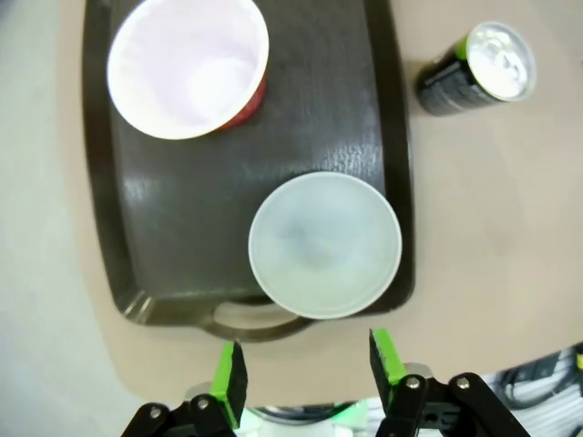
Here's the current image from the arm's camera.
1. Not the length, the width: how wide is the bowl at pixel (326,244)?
Approximately 11.3 cm.
